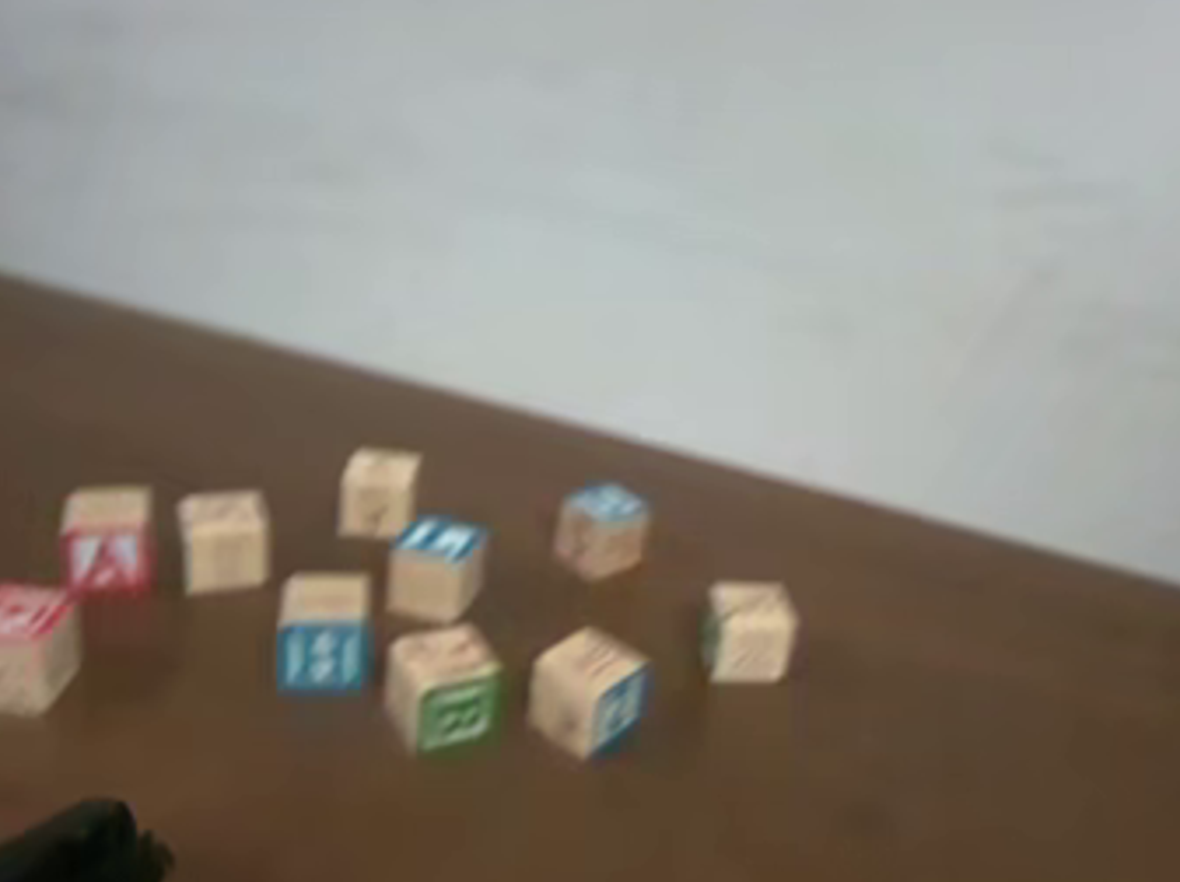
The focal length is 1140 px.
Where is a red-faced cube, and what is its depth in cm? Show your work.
Position in the image: (110, 509)
Edge pixels: (106, 488), (106, 593)
Size in pixels = 593 − 488 = 105 px
Physical size ≈ 4.3 cm
Depth = focal length × physical size / size in pixels = 1140 × 4.3 / 105 = 46.7 cm
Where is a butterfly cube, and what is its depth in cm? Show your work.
Position in the image: (15, 638)
Edge pixels: (14, 586), (14, 712)
Size in pixels = 712 − 586 = 126 px
Physical size ≈ 4.4 cm
Depth = focal length × physical size / size in pixels = 1140 × 4.4 / 126 = 39.8 cm
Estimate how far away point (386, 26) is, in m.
0.621
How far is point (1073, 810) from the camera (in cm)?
43.7
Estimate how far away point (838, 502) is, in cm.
64.6
